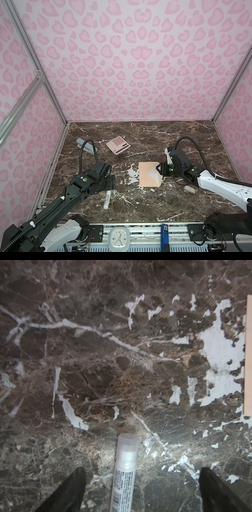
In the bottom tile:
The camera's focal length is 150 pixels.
Input: Does the white glue stick at (124, 477) appear on the right-hand side relative to the gripper? True or false?
Output: False.
Input: How deep is the white glue stick at (124, 477) relative to the fingertips, in the gripper's pointing direction? (in centimetres)
Output: 4.6
